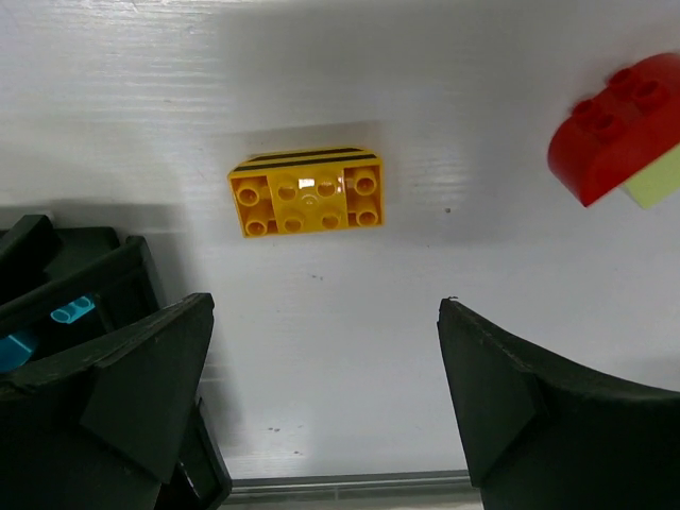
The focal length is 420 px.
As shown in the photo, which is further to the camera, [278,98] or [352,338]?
[352,338]

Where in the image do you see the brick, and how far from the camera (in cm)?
(306, 191), 17.5 cm

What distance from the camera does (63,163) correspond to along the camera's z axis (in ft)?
0.600

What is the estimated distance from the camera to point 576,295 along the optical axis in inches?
9.64

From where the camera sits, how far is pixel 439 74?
165 mm

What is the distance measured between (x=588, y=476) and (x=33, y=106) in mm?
215

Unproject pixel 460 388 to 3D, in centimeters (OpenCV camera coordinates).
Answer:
(3.5, 3.8, 12.1)

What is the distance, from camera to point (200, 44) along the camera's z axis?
15.6 cm

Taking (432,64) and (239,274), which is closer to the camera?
(432,64)

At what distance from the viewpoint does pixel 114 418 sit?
86 millimetres

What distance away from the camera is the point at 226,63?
160mm

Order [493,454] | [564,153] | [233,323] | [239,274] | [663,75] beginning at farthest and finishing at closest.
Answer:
[233,323] > [239,274] > [564,153] > [663,75] > [493,454]

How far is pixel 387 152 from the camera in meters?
0.185

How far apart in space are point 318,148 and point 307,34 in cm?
4.5

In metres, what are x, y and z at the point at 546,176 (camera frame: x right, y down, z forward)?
(0.097, -0.039, 0.195)

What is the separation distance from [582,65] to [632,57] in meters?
0.019

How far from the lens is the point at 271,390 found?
0.960 feet

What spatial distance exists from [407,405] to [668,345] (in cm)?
18.1
